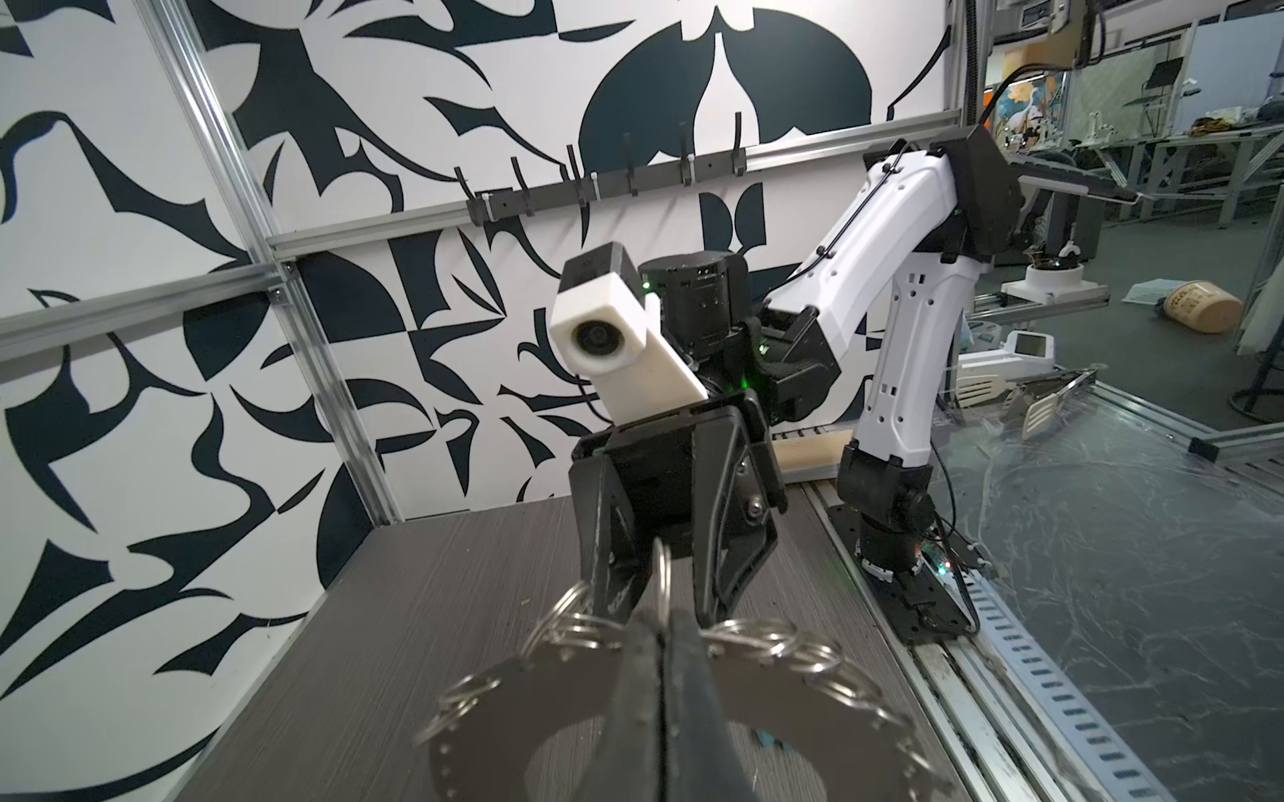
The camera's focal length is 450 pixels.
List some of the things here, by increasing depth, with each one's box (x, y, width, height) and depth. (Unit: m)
- wooden board: [178, 490, 789, 312], 0.596 m
- metal slotted spatula: [1022, 370, 75, 70], 0.693 m

